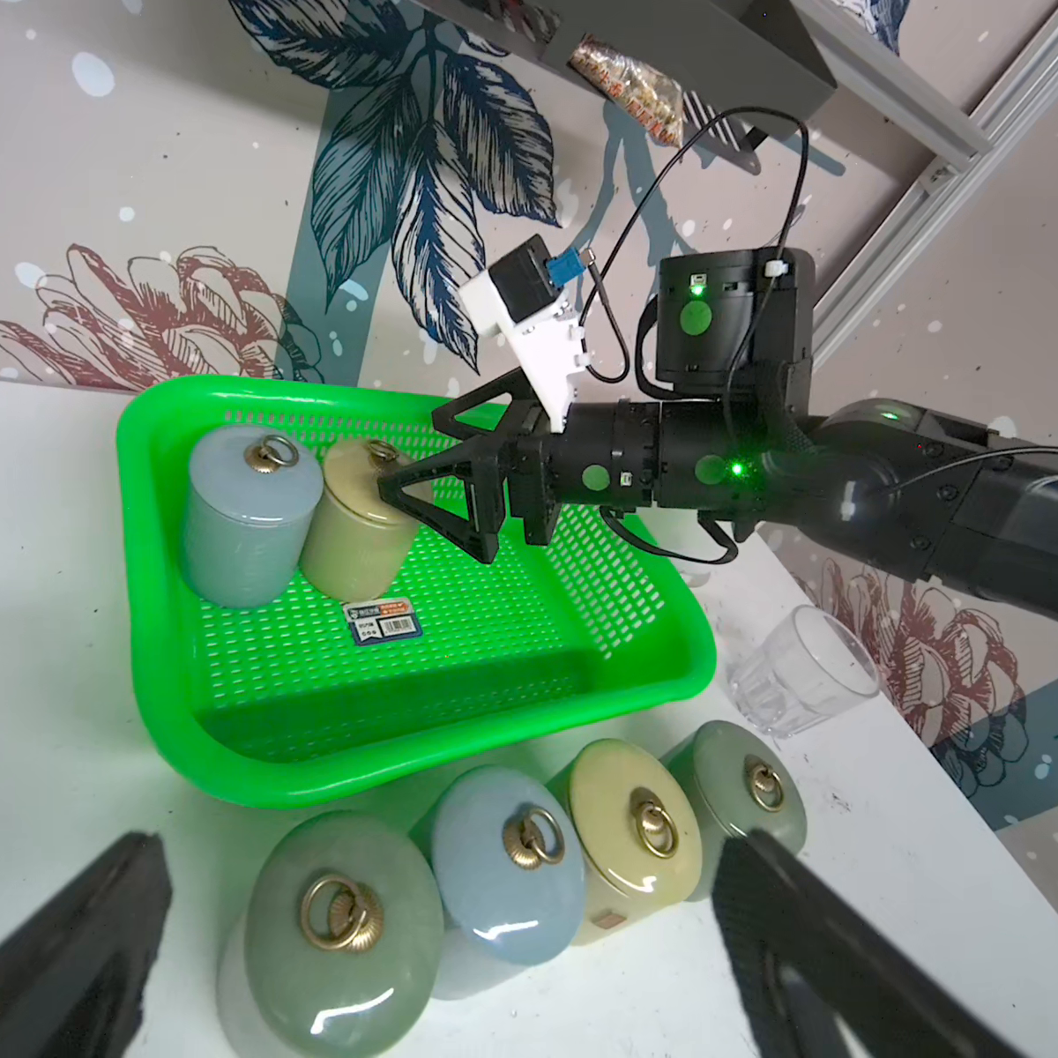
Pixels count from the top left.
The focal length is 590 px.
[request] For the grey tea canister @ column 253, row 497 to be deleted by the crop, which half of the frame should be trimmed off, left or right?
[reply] Left
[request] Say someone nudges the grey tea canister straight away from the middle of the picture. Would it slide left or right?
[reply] Left
